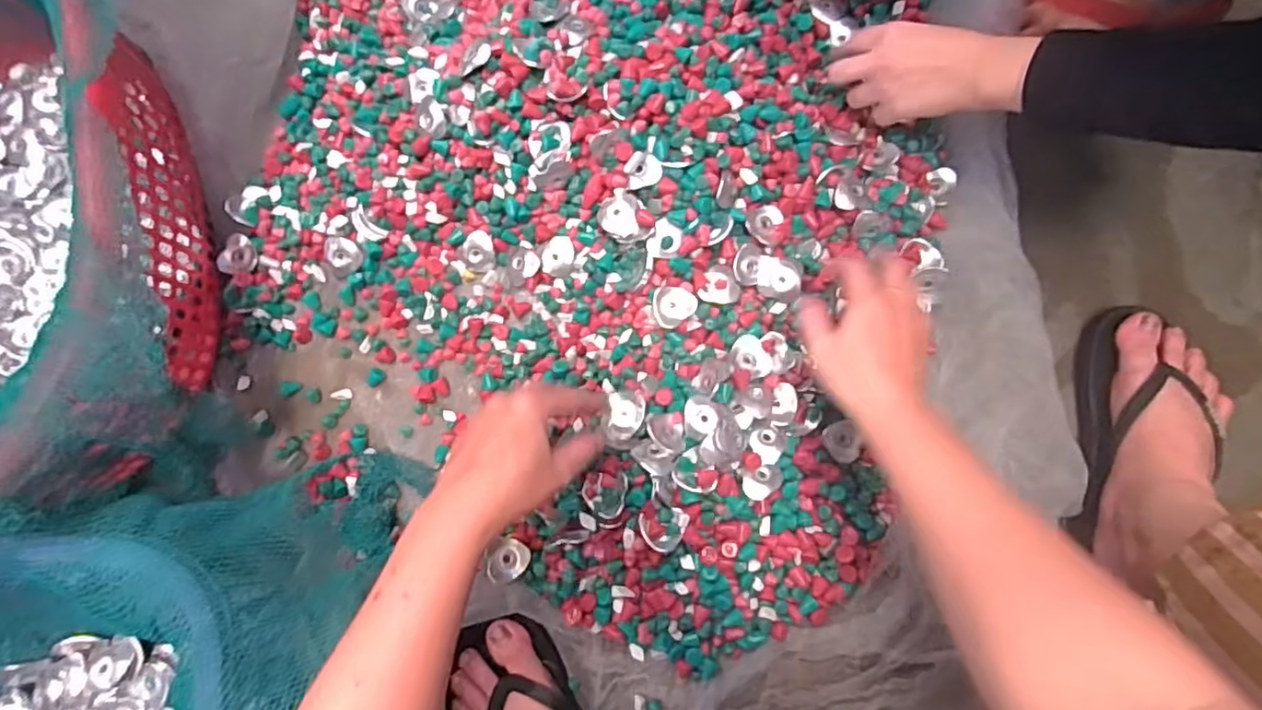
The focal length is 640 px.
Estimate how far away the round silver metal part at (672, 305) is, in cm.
54.6
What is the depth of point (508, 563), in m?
0.51
